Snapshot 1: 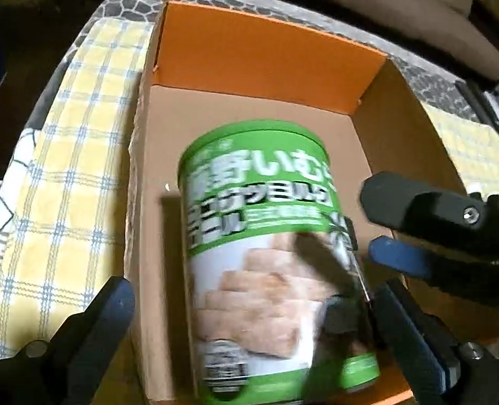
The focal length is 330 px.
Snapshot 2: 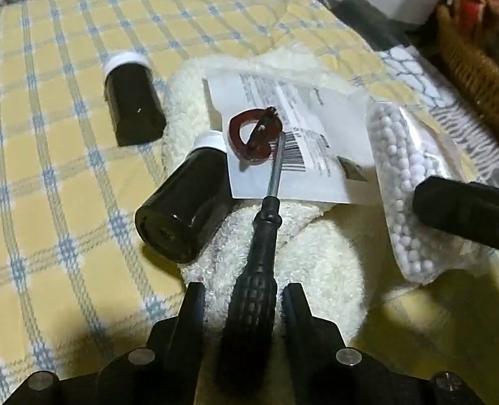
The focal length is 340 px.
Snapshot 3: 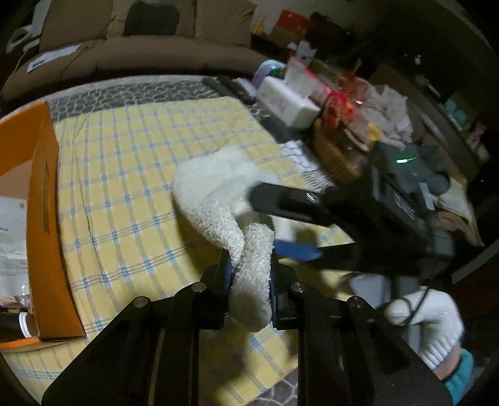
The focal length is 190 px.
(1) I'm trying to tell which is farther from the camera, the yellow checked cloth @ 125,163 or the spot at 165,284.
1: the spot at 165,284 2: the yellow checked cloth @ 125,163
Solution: 2
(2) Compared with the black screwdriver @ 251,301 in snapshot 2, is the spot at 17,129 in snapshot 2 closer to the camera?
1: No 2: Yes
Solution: 1
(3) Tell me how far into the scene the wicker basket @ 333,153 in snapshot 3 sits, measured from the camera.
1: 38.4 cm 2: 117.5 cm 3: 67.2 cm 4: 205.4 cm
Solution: 1
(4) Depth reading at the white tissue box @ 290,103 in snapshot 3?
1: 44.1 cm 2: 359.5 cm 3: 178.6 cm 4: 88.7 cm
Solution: 1
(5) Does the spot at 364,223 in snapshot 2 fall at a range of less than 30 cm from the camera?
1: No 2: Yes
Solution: 2
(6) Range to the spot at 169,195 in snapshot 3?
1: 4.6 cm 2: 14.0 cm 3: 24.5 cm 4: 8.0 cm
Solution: 3
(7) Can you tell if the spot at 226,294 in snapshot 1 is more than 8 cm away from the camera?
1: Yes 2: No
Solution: 1
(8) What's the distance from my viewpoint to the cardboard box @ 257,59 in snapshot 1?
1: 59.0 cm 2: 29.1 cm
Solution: 2
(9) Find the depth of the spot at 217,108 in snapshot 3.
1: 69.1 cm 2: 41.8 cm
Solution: 2
